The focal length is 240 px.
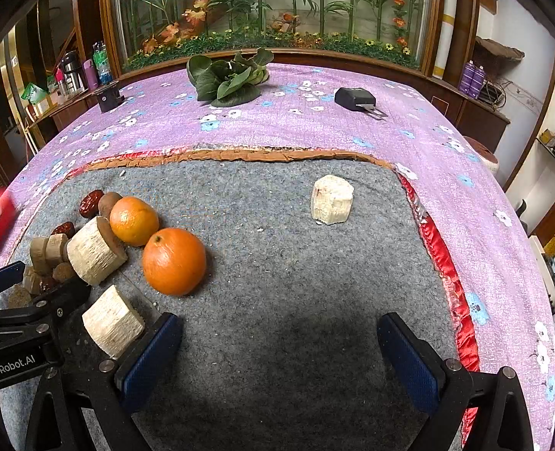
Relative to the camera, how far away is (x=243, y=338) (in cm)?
10.3

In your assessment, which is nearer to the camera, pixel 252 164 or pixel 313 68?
pixel 252 164

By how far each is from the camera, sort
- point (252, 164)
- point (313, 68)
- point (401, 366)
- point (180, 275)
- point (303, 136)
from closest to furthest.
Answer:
1. point (401, 366)
2. point (180, 275)
3. point (252, 164)
4. point (303, 136)
5. point (313, 68)

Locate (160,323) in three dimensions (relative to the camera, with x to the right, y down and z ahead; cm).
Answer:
(-5.3, 4.3, 9.0)

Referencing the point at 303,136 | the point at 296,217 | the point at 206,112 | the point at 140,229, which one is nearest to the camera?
the point at 140,229

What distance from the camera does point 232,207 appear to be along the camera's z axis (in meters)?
0.159

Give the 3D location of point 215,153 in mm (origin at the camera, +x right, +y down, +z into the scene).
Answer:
(-54, -63, 196)

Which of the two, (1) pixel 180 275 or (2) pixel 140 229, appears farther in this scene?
(2) pixel 140 229

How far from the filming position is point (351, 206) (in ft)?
0.515

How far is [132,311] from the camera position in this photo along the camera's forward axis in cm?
9.0

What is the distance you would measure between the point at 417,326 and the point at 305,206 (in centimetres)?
10.3

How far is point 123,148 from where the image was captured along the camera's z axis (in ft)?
0.790

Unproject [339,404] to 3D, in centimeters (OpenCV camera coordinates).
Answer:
(2.8, 7.9, 8.0)

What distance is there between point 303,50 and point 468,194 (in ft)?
3.805

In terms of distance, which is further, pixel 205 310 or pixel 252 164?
pixel 252 164

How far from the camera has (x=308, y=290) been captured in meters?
0.119

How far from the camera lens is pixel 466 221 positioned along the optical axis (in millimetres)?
154

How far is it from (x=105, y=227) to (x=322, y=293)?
13.5cm

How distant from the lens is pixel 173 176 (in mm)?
180

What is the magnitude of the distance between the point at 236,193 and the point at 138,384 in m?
0.137

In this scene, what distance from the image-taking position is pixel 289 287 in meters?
0.121

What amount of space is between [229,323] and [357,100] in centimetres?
32.2

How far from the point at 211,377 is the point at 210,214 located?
10.3 centimetres
